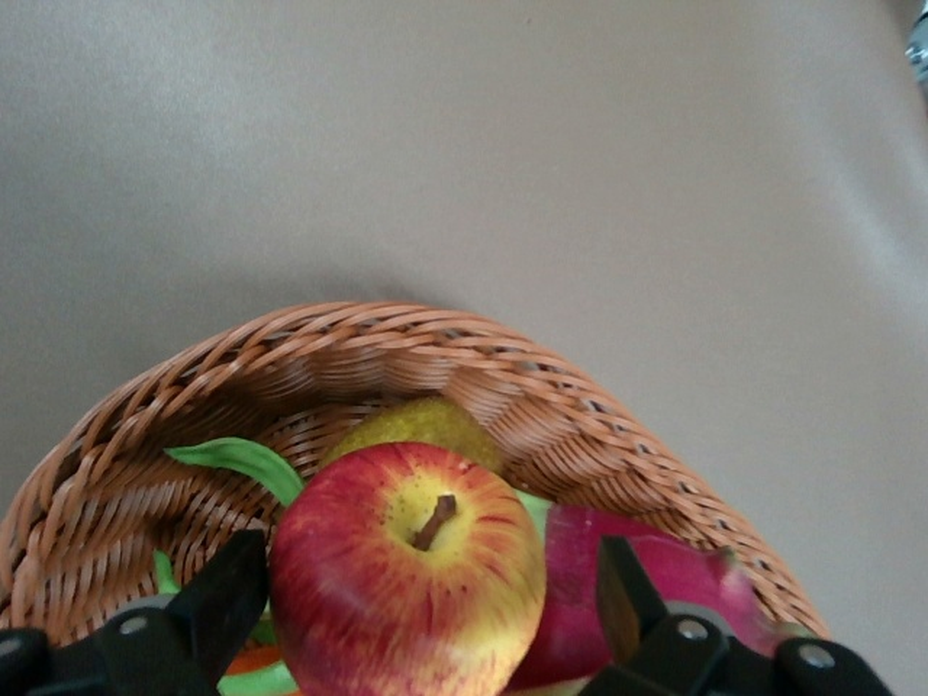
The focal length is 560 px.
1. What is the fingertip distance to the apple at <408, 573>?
The gap from the gripper tips to the apple at <408, 573> is around 3.6 cm.
